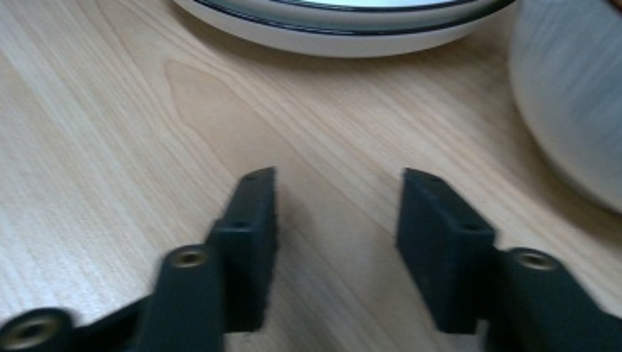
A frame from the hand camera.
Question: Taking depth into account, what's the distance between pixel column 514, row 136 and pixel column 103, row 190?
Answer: Looks like 14 centimetres.

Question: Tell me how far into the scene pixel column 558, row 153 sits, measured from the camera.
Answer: Estimated at 10 centimetres.

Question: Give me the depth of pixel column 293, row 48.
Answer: That's 12 centimetres.

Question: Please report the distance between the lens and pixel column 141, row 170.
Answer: Roughly 12 centimetres from the viewpoint.

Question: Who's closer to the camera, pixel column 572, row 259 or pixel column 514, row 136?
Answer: Pixel column 572, row 259.

